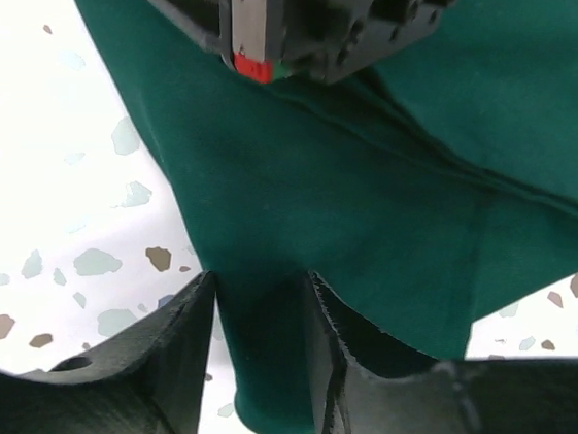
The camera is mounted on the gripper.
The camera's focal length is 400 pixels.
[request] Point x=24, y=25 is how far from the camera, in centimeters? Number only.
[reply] 18.2
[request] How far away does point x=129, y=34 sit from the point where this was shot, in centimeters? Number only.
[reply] 17.3
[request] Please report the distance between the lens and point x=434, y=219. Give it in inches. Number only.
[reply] 8.0
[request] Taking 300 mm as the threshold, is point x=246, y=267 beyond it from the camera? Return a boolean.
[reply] false
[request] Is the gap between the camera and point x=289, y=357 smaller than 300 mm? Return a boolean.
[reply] true
